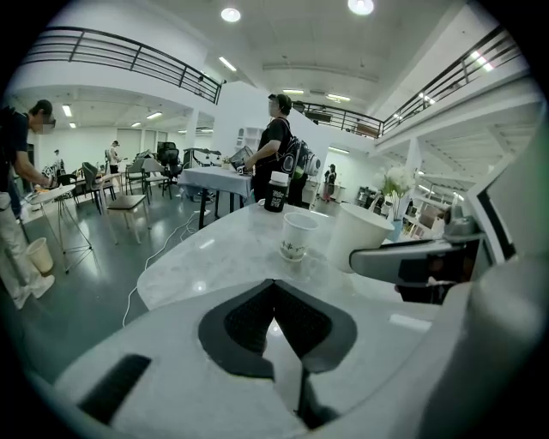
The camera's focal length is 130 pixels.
am i right that point [262, 287] is further from camera than point [325, 296]
Answer:
no
If I'm looking through this camera, how far away is point [328, 187], in m? Leave out the unit.
Answer:
4.737
Determine whether point [211, 141] is positioned at a distance of less than 2 m from the camera.
Answer:
no
How far away from the viewer does point [234, 270] sit, in m? Leave out the unit.
Answer:
0.215
From the camera, how far is point [365, 322], in m? Leave out the unit.
Answer:
0.147
